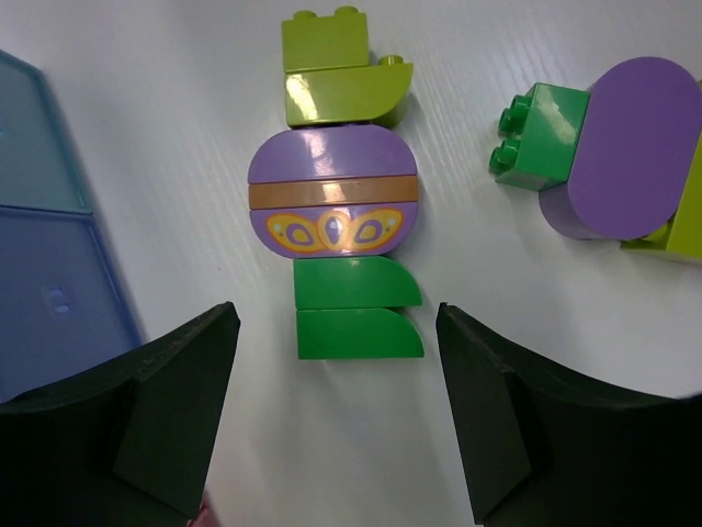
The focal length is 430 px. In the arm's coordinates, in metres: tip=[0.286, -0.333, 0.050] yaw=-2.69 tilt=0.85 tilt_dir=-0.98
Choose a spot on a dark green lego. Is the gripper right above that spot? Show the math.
Dark green lego: at (542, 123)
Where the gripper would land: (342, 312)
Error right in the picture: about 0.073 m
Error up in the picture: about 0.067 m
Picture right, in the arm's axes = (cos(yaw), sin(yaw)) = (cos(-2.69), sin(-2.69)) = (-0.900, -0.436)
Picture up, in the arm's axes = (-sin(yaw), cos(yaw)) = (0.436, -0.900)
Move = error right * picture right + error up * picture up = 0.073 * (-0.900, -0.436) + 0.067 * (0.436, -0.900) = (-0.036, -0.092) m
New position = tip + move = (0.286, -0.333) + (-0.036, -0.092) = (0.250, -0.425) m
Distance to move = sqrt((-0.036)^2 + (-0.092)^2) = 0.099 m
Lined up (within 0.02 m)? 0.099 >= 0.02, so no
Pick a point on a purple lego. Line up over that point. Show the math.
Purple lego: at (622, 191)
Where the gripper would land: (342, 312)
Error right in the picture: about 0.099 m
Error up in the picture: about 0.042 m
Picture right, in the arm's axes = (cos(yaw), sin(yaw)) = (cos(-2.69), sin(-2.69)) = (-0.900, -0.436)
Picture up, in the arm's axes = (-sin(yaw), cos(yaw)) = (0.436, -0.900)
Move = error right * picture right + error up * picture up = 0.099 * (-0.900, -0.436) + 0.042 * (0.436, -0.900) = (-0.071, -0.081) m
New position = tip + move = (0.286, -0.333) + (-0.071, -0.081) = (0.215, -0.414) m
Distance to move = sqrt((-0.071)^2 + (-0.081)^2) = 0.108 m
Lined up before the move (within 0.02 m)? 0.108 >= 0.02, so no
